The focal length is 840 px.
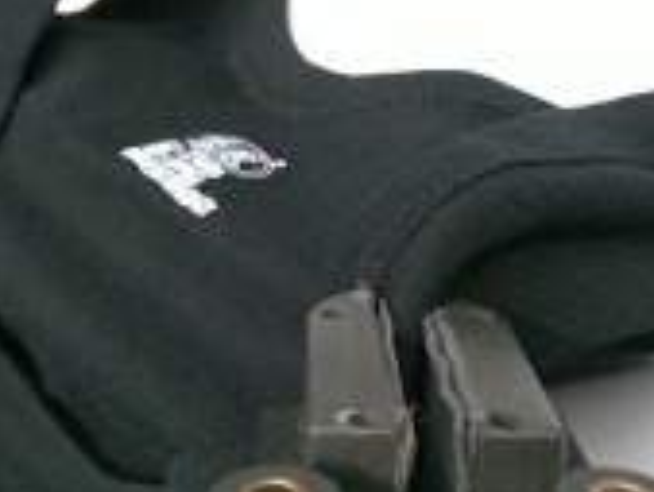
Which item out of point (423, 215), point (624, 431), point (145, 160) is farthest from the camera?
point (145, 160)

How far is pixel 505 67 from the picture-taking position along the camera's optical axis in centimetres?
19.0

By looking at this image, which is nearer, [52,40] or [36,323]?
[36,323]

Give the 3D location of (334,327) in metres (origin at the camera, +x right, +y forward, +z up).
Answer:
(0.001, 0.101, -0.010)

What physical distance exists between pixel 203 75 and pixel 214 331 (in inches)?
3.03

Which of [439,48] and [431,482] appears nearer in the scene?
[431,482]

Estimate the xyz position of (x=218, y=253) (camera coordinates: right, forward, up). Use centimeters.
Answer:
(-1.9, 14.9, -0.2)

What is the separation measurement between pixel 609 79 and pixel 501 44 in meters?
0.026

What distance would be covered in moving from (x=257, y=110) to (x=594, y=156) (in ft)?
0.264

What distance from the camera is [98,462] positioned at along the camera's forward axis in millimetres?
143

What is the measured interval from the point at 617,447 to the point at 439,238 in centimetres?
5.5

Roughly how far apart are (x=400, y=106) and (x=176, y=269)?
5.7 cm

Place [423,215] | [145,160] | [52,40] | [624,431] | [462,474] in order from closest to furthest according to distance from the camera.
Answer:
[462,474] → [423,215] → [624,431] → [145,160] → [52,40]

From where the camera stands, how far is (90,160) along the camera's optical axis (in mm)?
174

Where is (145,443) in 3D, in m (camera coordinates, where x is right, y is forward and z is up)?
(-0.029, 0.132, -0.031)

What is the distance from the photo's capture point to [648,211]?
11.6 centimetres

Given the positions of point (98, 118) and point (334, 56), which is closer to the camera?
point (98, 118)

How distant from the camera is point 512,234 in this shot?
0.114 meters

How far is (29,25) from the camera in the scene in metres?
0.189

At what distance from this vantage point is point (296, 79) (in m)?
0.186

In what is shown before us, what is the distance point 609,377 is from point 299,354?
56mm

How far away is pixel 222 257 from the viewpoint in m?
0.148

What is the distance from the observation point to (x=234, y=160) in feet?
0.560
